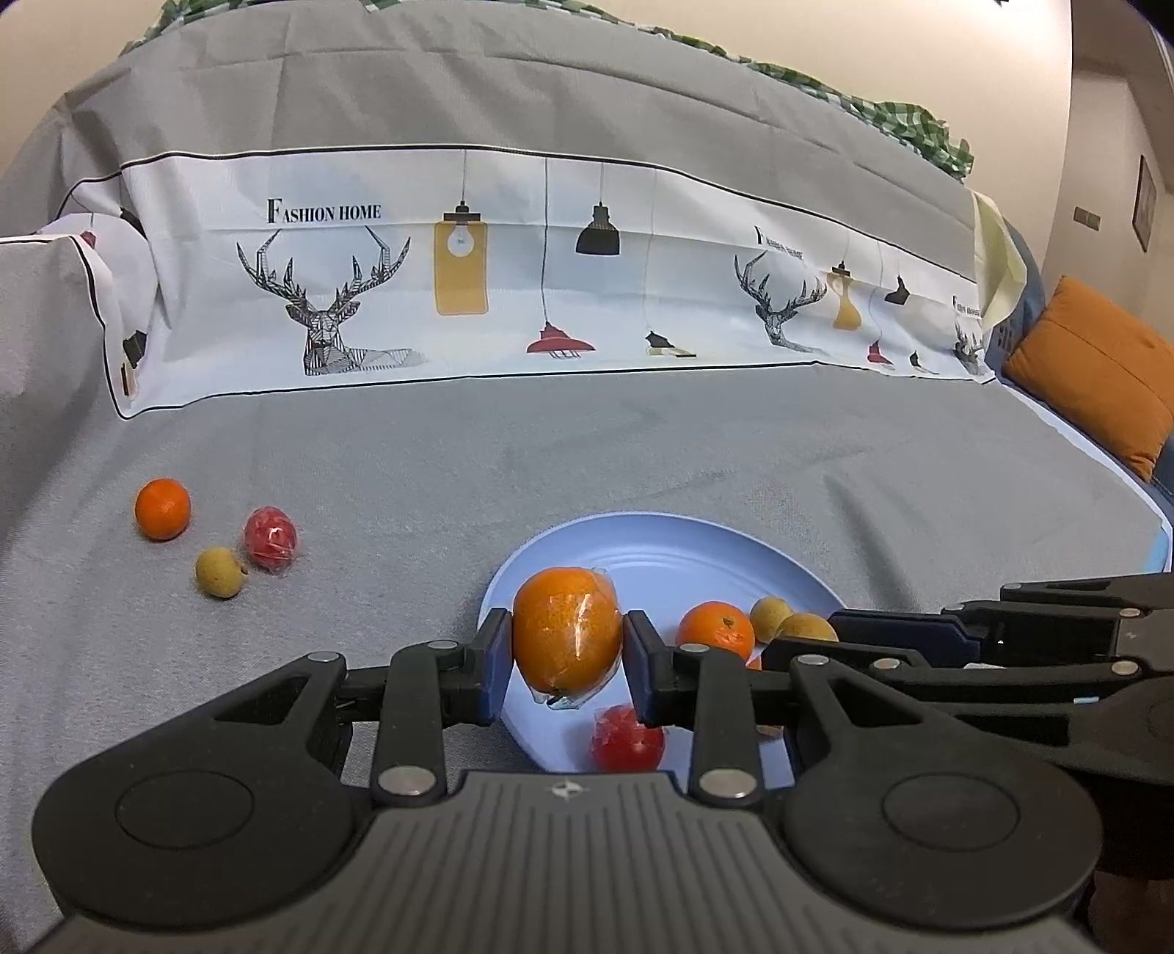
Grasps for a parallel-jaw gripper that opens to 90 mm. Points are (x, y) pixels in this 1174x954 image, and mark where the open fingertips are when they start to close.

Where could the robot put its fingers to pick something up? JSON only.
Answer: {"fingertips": [[167, 588], [284, 575]]}

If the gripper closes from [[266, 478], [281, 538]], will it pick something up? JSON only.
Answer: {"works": false, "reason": "finger_hits_object"}

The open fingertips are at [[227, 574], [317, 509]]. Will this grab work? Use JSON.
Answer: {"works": false, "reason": "blocked"}

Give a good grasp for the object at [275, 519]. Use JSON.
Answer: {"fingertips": [[238, 549], [307, 543]]}

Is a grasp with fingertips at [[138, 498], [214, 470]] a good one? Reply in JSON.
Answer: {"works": false, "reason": "misses"}

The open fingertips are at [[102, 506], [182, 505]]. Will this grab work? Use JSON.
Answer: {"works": false, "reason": "finger_hits_object"}

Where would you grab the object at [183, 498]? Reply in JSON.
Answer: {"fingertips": [[126, 535], [207, 503]]}

